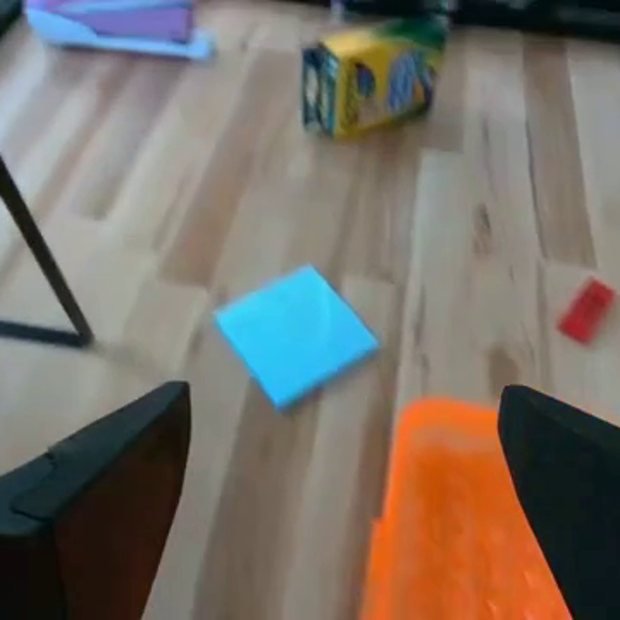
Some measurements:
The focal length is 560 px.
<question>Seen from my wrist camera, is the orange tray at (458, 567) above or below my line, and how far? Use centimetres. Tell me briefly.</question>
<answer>Nudge it 16.0 cm down.</answer>
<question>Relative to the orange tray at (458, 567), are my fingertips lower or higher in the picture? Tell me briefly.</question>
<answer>In the picture, the fingertips appear higher than the orange tray at (458, 567).</answer>
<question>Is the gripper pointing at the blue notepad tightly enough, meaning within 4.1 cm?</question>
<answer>No</answer>
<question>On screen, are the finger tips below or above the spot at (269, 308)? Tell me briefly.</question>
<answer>The finger tips appear below the spot at (269, 308) in the photo.</answer>
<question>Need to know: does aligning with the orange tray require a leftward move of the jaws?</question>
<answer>No</answer>
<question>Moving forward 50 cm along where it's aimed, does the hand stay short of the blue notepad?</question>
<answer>No</answer>
